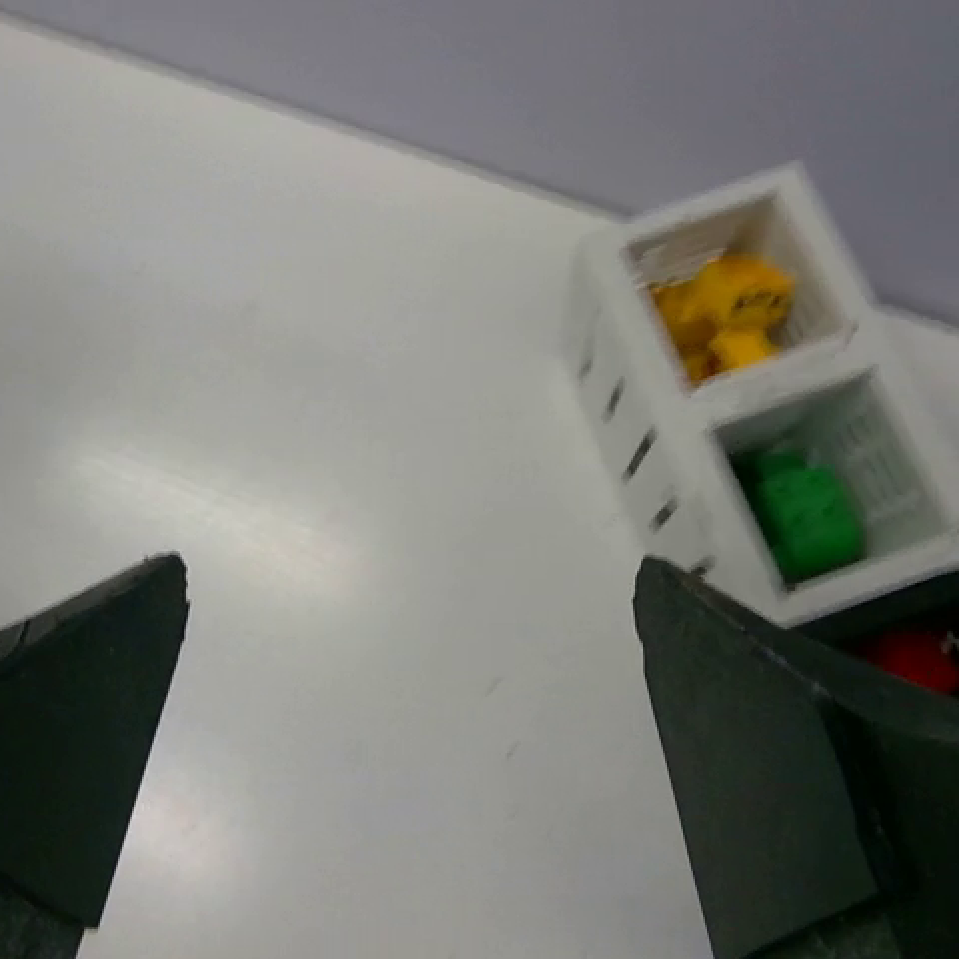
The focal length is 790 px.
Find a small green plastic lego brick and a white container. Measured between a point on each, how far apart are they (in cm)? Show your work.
Small green plastic lego brick: pixel (804, 510), depth ≈ 37.0 cm
White container: pixel (834, 398), depth ≈ 35.2 cm
Gap in the image plane ≈ 5.2 cm
Depth gap = 37.0 - 35.2 = 1.8 cm
Total distance = sqrt(gap in the image plane^2 + depth gap^2) = sqrt(5.2^2 + 1.8^2) = 5.5 cm
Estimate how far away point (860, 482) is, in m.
0.36
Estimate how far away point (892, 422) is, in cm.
31.6
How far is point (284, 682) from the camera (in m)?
0.43
